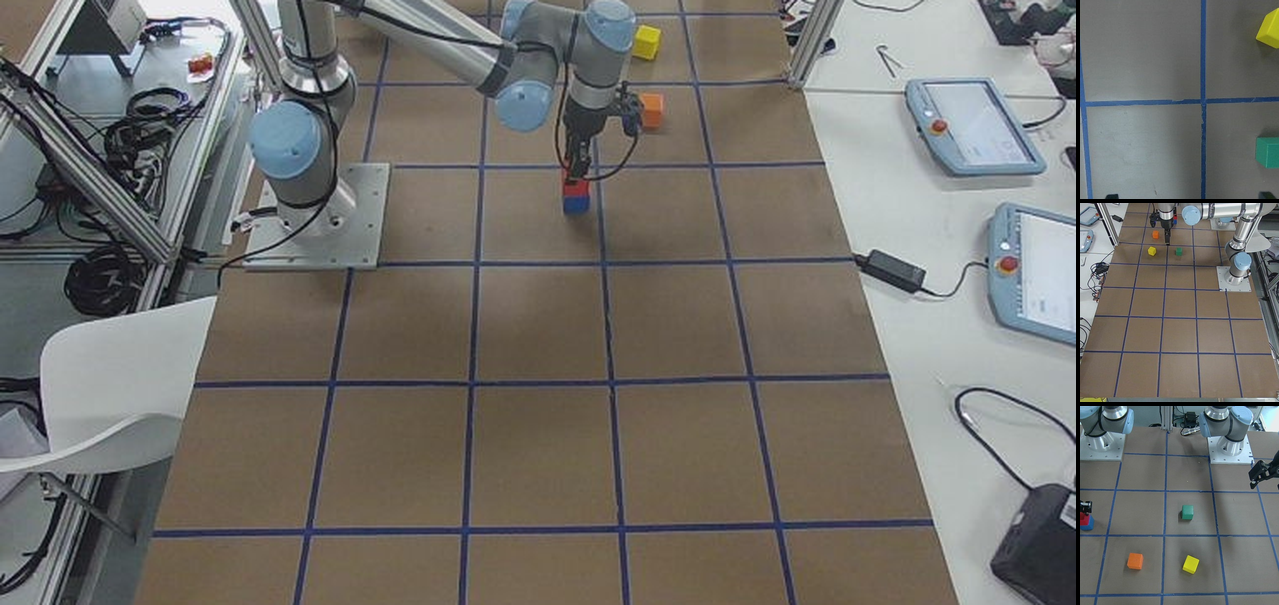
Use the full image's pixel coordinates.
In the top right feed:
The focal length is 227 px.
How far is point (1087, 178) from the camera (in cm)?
47.9
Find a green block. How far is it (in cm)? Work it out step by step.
Position in the image: (1273, 152)
Edge pixels: (1273, 137), (1273, 168)
Span in the image = 168 - 137 = 31 px
Real span ≈ 6.4 cm
Distance = focal length · real span / span in the image = 227 · 6.4 / 31 = 46.9 cm
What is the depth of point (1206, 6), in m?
0.43
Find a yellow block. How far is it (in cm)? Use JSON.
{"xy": [1278, 28], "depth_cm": 40.0}
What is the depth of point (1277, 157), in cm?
43.9
